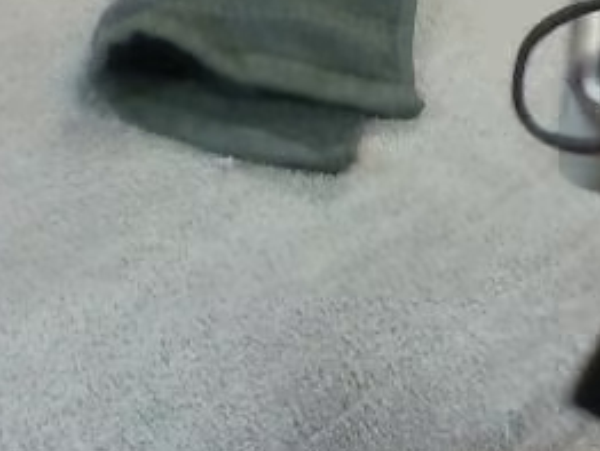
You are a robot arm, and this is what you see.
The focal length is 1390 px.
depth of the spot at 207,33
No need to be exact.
about 24 inches
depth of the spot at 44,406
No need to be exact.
about 19 inches
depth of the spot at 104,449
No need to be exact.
about 19 inches
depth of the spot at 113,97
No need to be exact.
about 23 inches
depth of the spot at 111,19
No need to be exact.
about 24 inches
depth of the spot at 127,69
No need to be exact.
about 23 inches
